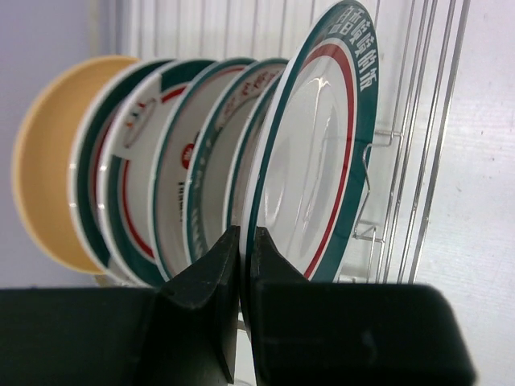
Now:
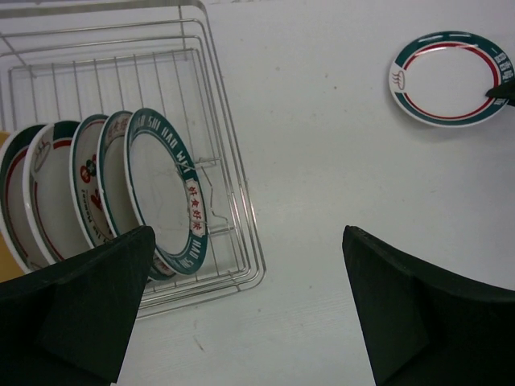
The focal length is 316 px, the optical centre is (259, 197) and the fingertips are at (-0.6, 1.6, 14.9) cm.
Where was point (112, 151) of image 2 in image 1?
[225, 132]
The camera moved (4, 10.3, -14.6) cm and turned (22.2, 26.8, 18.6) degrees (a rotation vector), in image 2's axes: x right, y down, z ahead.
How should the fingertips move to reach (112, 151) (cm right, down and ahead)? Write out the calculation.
In image 1: (225, 132)
Lens distortion: small
Corrected for the turn = (225, 132) rotated by (-22.2, -26.8, -18.6) degrees = (52, 301)
Parallax in y = 301 − 151 = 150 px
Pixels from centre = 301 − 197 = 104 px
Depth = (focal length × move down − pixels from centre × move ahead) ÷ parallax = (316 × 10.3 − 104 × (-14.6)) ÷ 150 = (3254.8 − (-1518.4)) ÷ 150 = 4773.2 ÷ 150 = 31.8 cm
Right of the camera ≈ -15.0 cm
Down from the camera ≈ -4.6 cm
Offset = (right, down, depth) − fingertips = (-15.0, -4.6, 31.8) − (-0.6, 1.6, 14.9) = (-14.4, -6.2, 16.9) cm
Is that point where the fingertips would close? no
